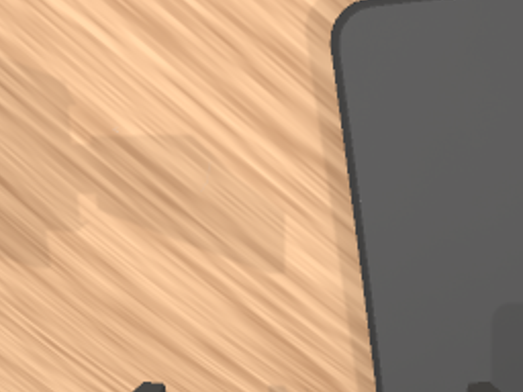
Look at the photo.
How far into the scene is the spot at (389, 246), counting from the camera?
Answer: 14.5 centimeters
What depth does the camera see the phone located at (487, 207) at?
Answer: 13.9 centimeters
distance from the phone located at (487, 207) to the spot at (264, 78)?
Answer: 6.2 centimeters
Is the camera more than 9.5 centimeters away from the spot at (213, 101)? (Y/N)
Answer: Y
What's the camera depth reading for the spot at (115, 58)?
Answer: 14.4 centimeters
How much distance separates the camera from the spot at (44, 380)?
Answer: 18.0 centimeters
Would you say the spot at (264, 78) sits under 7.2 centimeters away from the camera? (Y/N)
Answer: N
